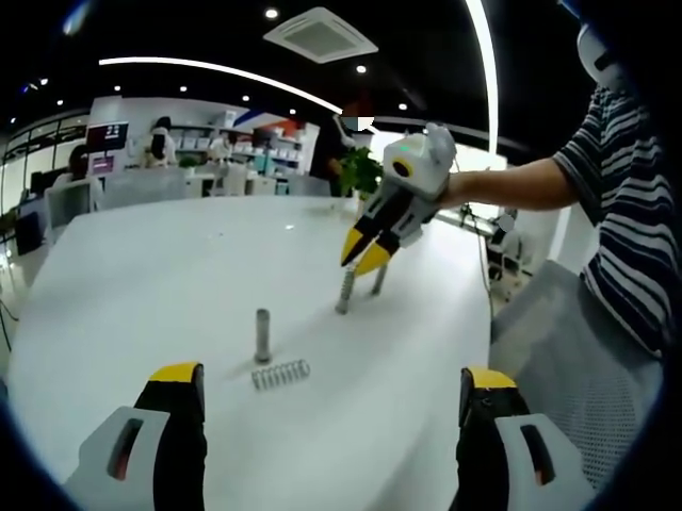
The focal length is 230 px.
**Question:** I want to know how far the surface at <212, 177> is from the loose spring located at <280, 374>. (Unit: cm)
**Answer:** Roughly 286 cm in a straight line.

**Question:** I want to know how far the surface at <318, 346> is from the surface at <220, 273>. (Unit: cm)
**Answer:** Roughly 21 cm in a straight line.

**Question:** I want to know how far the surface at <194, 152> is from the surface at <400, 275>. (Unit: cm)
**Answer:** Roughly 480 cm in a straight line.

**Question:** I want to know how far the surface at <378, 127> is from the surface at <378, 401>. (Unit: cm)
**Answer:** Roughly 571 cm in a straight line.

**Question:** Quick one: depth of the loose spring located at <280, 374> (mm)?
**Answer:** Estimated at 187 mm.

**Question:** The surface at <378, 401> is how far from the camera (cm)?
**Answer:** Somewhere near 18 cm.

